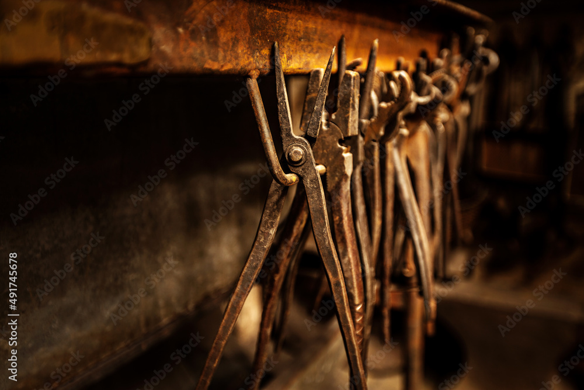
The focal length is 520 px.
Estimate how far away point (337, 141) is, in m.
0.619
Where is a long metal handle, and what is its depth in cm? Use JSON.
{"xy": [414, 220], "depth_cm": 81.5}
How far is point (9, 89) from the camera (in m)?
0.664
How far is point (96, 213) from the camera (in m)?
0.799
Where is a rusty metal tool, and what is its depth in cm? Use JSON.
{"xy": [343, 190], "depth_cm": 62.3}
